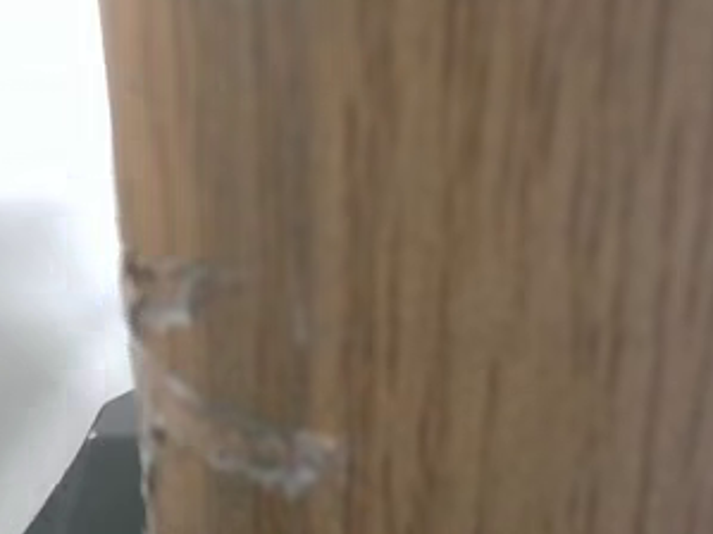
Input: Estimate the distance from the camera to the spot at pixel 77,485. (Unit: cm)
Output: The spot at pixel 77,485 sits about 7.0 cm away.
Input: What distance is the spot at pixel 72,504 from the camera at in cm?
Output: 6.8 cm from the camera.
Input: How far does the spot at pixel 604,20 lie from the point of view of this shot in cm?
Output: Roughly 4.6 cm from the viewpoint.
Input: Tell me the distance from the viewpoint to the spot at pixel 385,89. (Unit: cm)
Output: Looks like 4.6 cm.
Input: Quick one: depth of the spot at pixel 368,127 in cm?
Output: Its depth is about 4.7 cm.
Input: Tell me the distance from the camera to the spot at pixel 394,34. (Unit: cm)
Output: Looks like 4.5 cm.
Input: What is the distance between the spot at pixel 77,485 and the spot at pixel 368,127, measured point to point in cm?
Output: They're about 4.0 cm apart.
